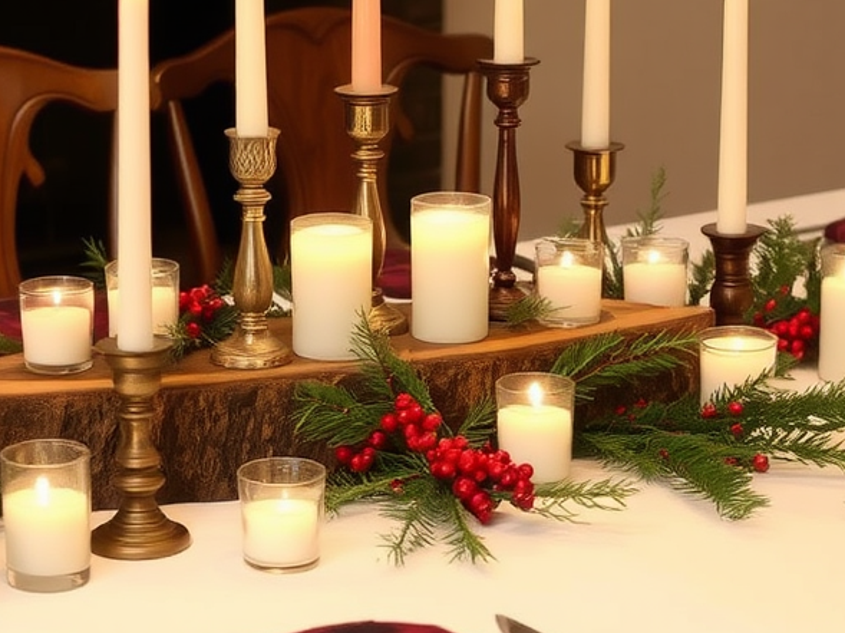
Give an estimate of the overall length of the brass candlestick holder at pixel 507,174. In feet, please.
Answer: Maybe 0.5 ft.
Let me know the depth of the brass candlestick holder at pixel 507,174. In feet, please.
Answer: The camera is 7.4 ft from the brass candlestick holder at pixel 507,174.
